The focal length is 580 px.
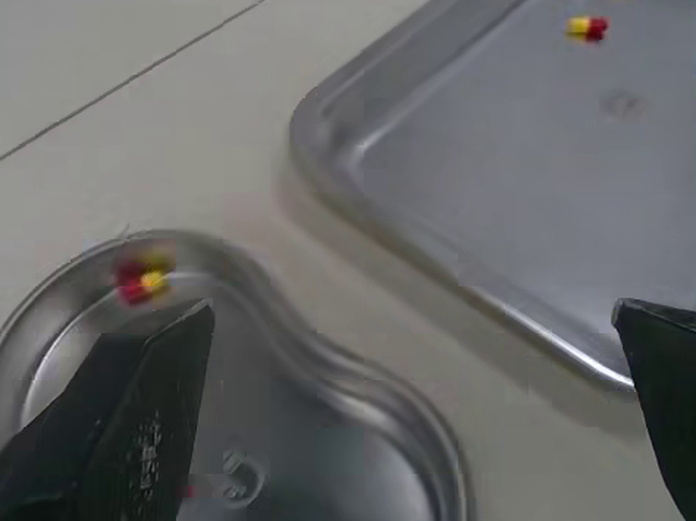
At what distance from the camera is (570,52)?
31.5 cm

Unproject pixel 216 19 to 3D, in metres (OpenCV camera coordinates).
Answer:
(-0.078, -0.144, 0.348)

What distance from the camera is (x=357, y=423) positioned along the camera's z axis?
7.72 inches

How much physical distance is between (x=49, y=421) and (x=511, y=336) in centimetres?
17.8

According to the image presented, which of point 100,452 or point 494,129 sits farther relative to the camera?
point 494,129

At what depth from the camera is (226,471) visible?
19.3 cm

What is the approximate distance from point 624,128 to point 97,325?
0.254 meters

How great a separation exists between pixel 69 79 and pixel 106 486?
31.5 cm

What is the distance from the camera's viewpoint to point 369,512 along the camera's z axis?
181 millimetres

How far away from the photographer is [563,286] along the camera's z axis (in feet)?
0.742

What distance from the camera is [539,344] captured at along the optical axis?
20.9 centimetres

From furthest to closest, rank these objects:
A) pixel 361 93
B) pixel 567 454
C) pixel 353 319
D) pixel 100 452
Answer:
pixel 361 93 > pixel 353 319 > pixel 567 454 > pixel 100 452

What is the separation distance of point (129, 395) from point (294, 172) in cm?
21.0

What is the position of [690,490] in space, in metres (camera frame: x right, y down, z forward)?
(0.047, 0.032, 0.078)

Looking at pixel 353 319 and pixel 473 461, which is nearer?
pixel 473 461

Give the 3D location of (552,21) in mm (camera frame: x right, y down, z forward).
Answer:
(120, -139, 333)

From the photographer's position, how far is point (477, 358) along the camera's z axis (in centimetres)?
21.0

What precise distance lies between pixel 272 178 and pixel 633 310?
0.198 metres

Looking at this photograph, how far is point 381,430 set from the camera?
0.193m

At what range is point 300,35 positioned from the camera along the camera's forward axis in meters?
0.335

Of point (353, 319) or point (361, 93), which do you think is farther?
point (361, 93)

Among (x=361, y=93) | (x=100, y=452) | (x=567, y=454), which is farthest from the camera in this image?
(x=361, y=93)
